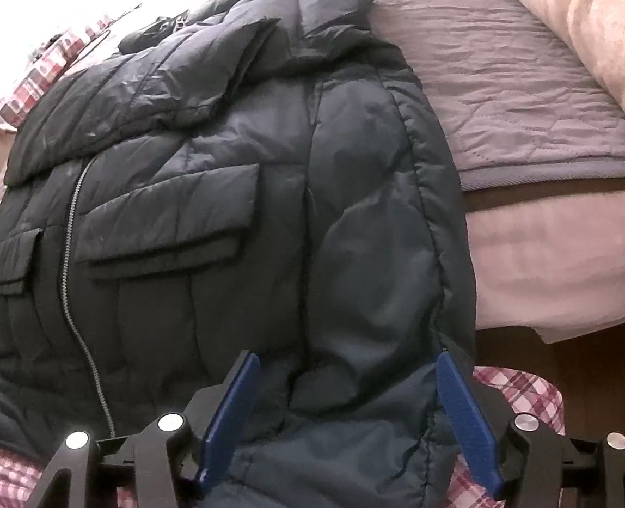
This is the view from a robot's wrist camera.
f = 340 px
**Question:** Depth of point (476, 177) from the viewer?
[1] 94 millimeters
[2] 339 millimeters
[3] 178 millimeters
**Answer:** [3] 178 millimeters

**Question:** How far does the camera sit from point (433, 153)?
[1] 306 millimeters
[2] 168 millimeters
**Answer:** [2] 168 millimeters

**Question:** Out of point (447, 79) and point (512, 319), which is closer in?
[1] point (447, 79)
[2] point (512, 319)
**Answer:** [2] point (512, 319)

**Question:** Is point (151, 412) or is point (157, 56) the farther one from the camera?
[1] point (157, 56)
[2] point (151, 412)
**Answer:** [1] point (157, 56)

